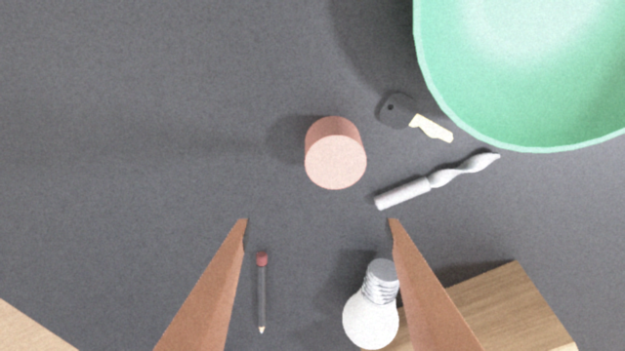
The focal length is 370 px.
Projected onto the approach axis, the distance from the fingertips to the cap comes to 5.0 centimeters.
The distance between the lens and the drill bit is 24.7 centimeters.
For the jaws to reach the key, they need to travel 5.6 centimeters right, 2.6 centimeters up and 7.6 centimeters forward.
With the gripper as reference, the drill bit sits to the right.
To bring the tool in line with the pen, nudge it left.
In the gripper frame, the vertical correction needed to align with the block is 11.5 centimeters down.
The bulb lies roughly 12.9 centimeters from the fingertips.
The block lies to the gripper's right.
